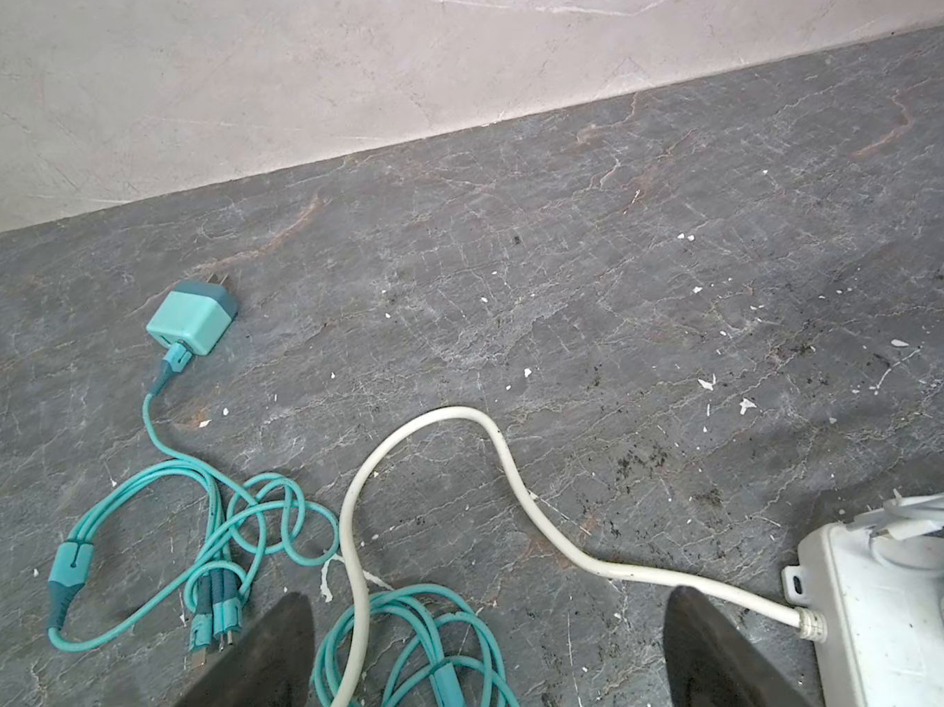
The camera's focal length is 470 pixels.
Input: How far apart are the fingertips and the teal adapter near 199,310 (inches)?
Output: 13.0 inches
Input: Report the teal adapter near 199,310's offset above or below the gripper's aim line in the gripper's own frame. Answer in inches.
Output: down by 1.4 inches
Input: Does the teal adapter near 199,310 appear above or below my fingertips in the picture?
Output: above
